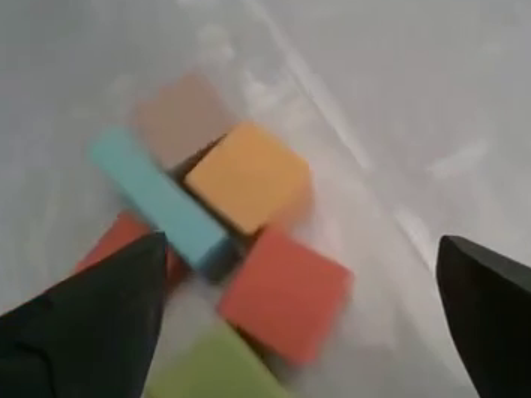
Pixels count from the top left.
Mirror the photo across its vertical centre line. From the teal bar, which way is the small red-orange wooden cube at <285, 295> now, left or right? Left
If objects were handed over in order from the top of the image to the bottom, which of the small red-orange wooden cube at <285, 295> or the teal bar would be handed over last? The small red-orange wooden cube
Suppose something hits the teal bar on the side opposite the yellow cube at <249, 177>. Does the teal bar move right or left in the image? Right
